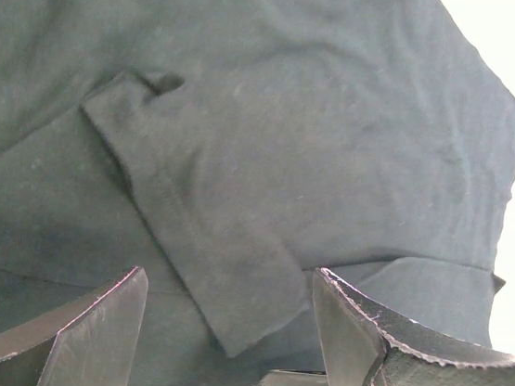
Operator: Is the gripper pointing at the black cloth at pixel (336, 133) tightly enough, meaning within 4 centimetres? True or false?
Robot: false
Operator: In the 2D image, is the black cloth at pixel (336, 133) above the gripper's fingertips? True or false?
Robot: true
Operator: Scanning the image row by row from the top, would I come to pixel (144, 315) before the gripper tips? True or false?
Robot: false
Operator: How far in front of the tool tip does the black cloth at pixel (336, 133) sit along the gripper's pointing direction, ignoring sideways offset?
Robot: 14.7 centimetres
